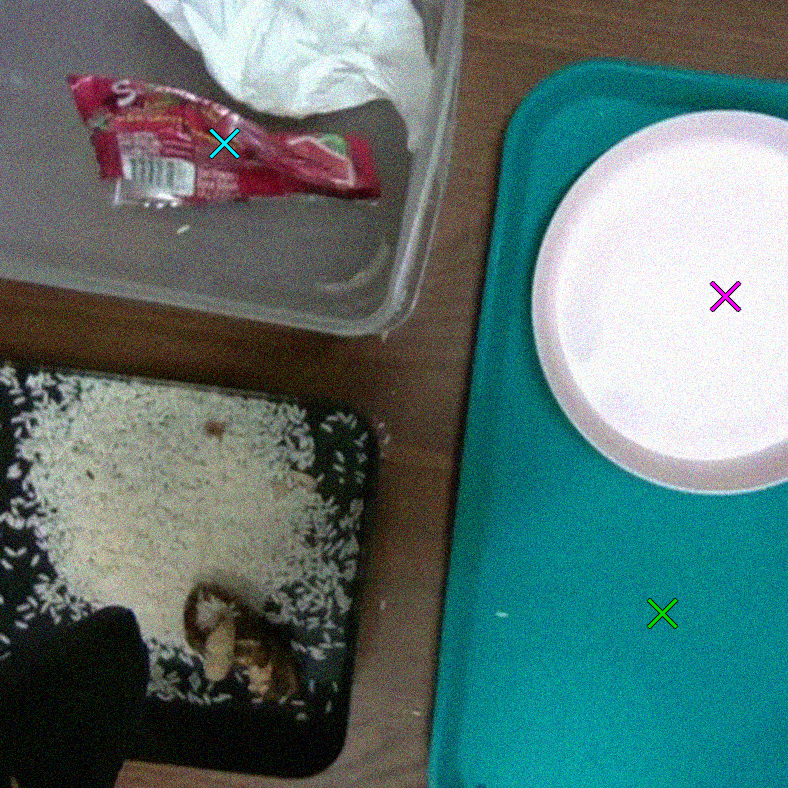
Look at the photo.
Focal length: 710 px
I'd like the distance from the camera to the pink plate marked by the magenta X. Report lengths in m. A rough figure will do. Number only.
0.37
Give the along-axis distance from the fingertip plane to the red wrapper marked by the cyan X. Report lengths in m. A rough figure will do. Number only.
0.27
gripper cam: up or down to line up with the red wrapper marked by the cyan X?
up
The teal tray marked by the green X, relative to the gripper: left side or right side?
right
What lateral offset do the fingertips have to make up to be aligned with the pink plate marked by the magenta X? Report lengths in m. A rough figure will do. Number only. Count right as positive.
+0.12
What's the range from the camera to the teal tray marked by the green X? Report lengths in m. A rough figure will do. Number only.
0.38
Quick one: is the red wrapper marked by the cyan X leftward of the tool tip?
yes
